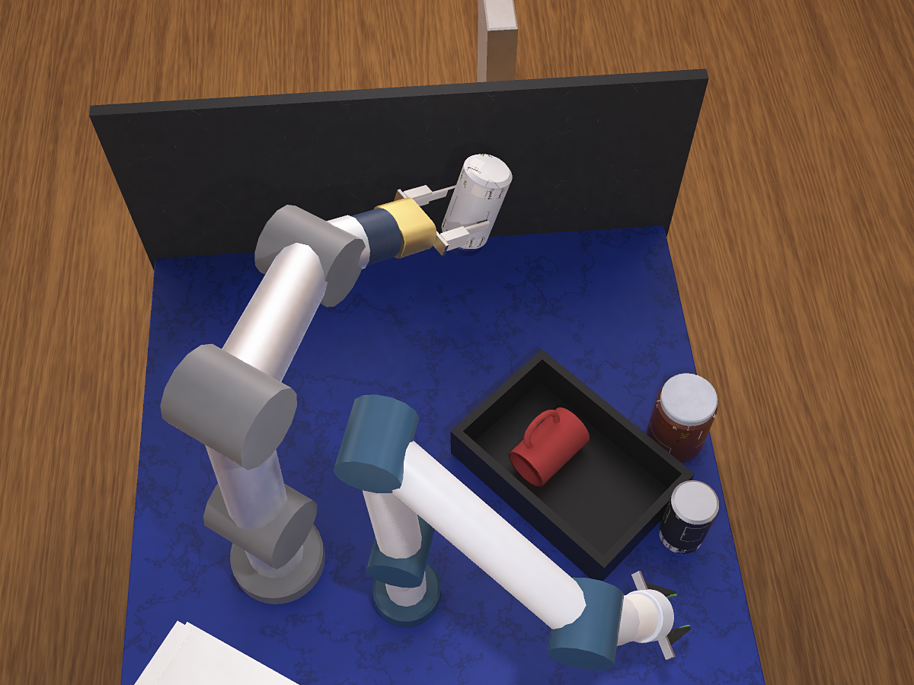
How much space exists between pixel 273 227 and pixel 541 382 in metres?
0.53

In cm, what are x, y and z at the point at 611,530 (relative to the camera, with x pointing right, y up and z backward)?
(22.9, -27.8, -161.4)

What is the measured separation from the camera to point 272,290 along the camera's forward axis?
4.372 feet

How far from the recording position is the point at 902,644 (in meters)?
2.23

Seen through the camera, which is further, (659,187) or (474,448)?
(659,187)

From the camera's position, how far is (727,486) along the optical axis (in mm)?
2412

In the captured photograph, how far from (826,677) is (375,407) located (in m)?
1.47

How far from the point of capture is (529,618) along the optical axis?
5.084 feet

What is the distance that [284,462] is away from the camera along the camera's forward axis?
1.68 meters

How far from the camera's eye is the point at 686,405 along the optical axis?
1.57m

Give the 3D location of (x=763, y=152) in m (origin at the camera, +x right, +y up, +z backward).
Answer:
(0.817, 0.506, -2.914)

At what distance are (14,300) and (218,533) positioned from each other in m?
1.51

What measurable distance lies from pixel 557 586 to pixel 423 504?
17.3cm

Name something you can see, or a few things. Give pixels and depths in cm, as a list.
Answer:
- jar (477, 199): 157.9 cm
- can (688, 517): 149.8 cm

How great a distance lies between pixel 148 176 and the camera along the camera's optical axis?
1.70m

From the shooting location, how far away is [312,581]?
5.107 ft

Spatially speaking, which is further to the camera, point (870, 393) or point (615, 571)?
point (870, 393)

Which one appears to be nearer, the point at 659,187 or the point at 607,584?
the point at 607,584
